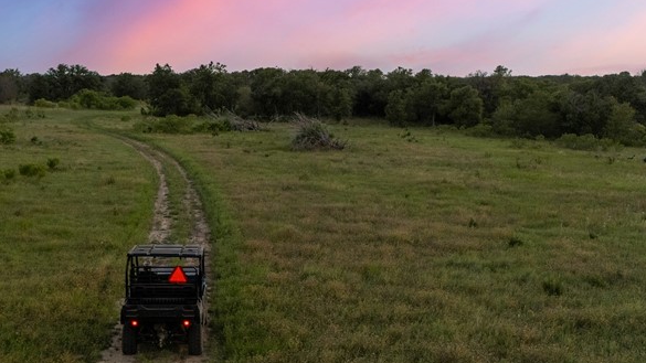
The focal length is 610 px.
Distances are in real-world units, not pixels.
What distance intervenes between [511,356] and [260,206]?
13599 millimetres

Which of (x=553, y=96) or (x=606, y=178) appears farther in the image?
(x=553, y=96)

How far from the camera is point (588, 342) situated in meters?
12.3

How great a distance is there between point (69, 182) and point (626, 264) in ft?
74.0

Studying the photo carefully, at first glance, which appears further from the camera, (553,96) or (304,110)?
(304,110)

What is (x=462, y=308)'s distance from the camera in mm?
13605

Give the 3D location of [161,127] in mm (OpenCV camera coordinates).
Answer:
(-16104, -5378, 59067)

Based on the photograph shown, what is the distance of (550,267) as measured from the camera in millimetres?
17418

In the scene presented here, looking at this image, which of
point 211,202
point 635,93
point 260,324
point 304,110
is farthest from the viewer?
point 304,110

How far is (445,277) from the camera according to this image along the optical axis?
627 inches

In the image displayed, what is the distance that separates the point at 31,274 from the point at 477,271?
11.4m

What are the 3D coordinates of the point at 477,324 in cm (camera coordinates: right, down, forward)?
(294, 277, 1265)

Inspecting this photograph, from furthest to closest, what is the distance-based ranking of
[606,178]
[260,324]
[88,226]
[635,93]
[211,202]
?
[635,93] > [606,178] > [211,202] > [88,226] > [260,324]

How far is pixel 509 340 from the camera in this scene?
12.0m

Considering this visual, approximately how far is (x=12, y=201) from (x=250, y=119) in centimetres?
4508

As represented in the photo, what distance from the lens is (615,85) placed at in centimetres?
6436

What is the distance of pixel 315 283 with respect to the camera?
14.8m

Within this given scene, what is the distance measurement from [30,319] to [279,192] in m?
16.0

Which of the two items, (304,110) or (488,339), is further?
(304,110)

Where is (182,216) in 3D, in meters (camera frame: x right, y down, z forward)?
(-5.20, 1.29, 22.12)

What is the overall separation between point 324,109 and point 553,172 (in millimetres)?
44327

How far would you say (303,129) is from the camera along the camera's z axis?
45.2 meters

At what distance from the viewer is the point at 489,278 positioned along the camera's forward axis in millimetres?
16114
